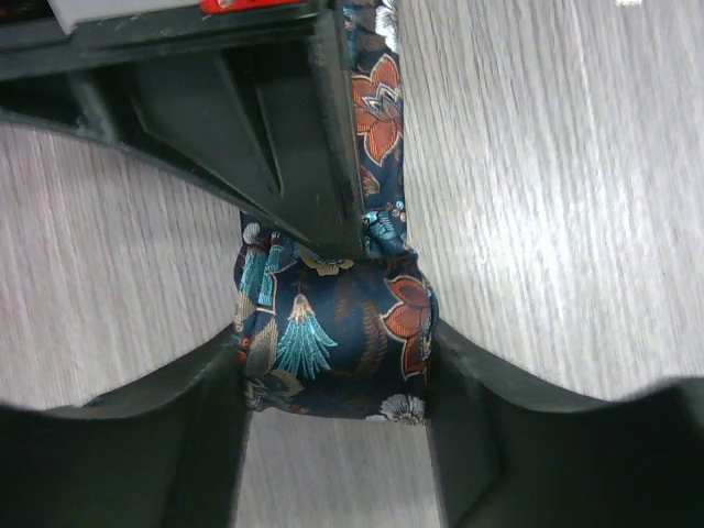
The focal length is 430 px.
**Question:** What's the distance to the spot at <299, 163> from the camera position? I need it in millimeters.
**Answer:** I'd say 112 mm.

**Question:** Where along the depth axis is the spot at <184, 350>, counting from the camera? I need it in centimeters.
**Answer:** Depth: 17.8 cm.

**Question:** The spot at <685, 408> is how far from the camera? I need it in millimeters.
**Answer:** Maybe 38 mm.

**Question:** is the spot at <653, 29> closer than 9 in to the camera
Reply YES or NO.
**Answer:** YES

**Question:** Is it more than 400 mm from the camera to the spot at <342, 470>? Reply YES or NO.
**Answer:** NO

